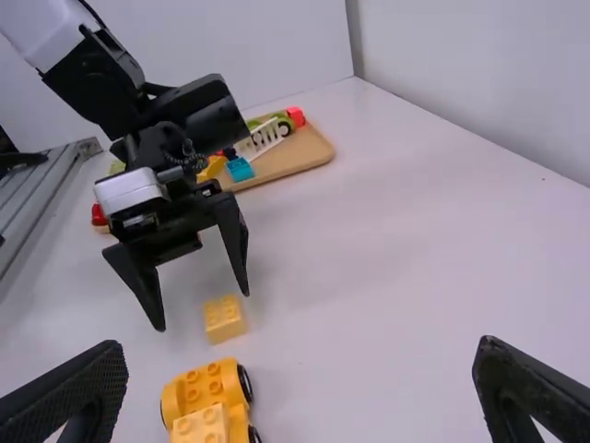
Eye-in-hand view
Prompt: Please report the left/right offset of the block at (222, 313) from the gripper.
A: left: 0.07 meters
B: right: 0.07 meters
Response: A

Prompt: How far ahead of the fingertips, along the approach axis, is the block at (222, 313)?
A: 0.10 meters
B: 0.18 meters
C: 0.35 meters
D: 0.66 meters
Response: B

